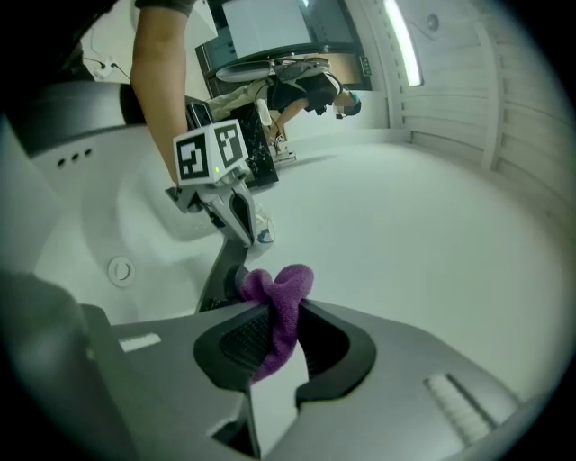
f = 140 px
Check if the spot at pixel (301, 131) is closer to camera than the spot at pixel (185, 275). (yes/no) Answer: no
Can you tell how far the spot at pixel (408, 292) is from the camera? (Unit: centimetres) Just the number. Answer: 21.2
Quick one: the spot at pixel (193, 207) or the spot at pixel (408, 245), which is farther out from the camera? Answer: spot at pixel (408, 245)
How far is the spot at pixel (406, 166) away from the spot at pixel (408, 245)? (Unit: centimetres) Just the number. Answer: 81.1
